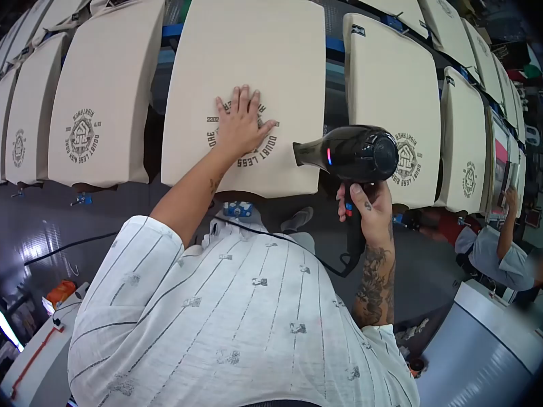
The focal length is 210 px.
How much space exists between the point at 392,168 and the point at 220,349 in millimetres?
289

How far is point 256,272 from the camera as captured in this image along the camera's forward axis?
290 millimetres

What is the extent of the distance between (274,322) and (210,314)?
7.2 cm

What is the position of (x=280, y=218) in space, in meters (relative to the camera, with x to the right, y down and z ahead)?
(0.061, 0.099, 1.385)

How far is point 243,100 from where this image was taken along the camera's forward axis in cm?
44.2

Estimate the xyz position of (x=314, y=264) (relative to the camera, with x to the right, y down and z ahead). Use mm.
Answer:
(79, 112, 370)

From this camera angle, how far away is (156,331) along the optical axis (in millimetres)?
147

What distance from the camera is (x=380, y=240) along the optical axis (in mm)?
286

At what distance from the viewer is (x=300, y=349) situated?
0.613 ft

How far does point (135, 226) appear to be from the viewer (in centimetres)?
26.5

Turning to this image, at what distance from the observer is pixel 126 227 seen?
0.855 ft

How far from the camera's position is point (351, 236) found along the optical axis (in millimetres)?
327

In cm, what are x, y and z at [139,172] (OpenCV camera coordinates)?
(-37.4, -8.9, 50.4)

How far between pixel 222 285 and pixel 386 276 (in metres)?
0.27

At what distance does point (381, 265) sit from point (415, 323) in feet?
9.37

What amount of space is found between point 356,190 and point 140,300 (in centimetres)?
31.1

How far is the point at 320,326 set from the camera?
22.7 cm
